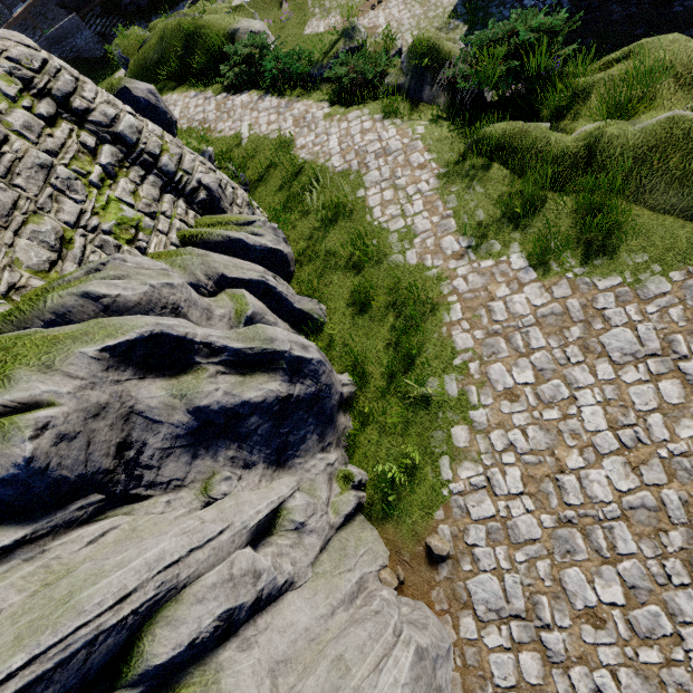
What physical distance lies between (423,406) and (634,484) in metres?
2.81

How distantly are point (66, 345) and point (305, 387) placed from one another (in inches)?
99.2

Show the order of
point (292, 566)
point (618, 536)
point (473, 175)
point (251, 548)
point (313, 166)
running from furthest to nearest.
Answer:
point (313, 166), point (473, 175), point (618, 536), point (292, 566), point (251, 548)

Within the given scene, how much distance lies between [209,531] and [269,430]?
1.27m

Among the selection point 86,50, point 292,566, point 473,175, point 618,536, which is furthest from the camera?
point 86,50

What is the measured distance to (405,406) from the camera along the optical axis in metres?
5.76

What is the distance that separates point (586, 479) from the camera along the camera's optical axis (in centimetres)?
478

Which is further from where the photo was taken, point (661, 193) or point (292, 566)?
point (661, 193)

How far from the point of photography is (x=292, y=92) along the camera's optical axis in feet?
38.0

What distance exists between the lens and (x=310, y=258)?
803cm

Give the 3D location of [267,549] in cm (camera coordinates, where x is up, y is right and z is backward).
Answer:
(-234, -92, -409)

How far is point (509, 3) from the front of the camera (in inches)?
514

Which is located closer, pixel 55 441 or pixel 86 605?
pixel 86 605

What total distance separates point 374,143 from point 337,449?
25.0ft

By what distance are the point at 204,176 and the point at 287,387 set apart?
552 centimetres

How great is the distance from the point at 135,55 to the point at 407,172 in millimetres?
15963

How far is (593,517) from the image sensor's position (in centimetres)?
464

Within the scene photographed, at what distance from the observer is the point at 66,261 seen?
4.95 m

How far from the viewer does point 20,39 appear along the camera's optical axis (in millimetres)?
5276

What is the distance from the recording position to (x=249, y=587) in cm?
349

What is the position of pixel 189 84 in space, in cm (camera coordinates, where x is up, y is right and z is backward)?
(1064, -640, -1445)

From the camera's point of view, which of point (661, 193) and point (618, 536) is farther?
point (661, 193)

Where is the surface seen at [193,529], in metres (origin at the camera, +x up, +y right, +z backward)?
(-1.78, -1.49, -3.45)
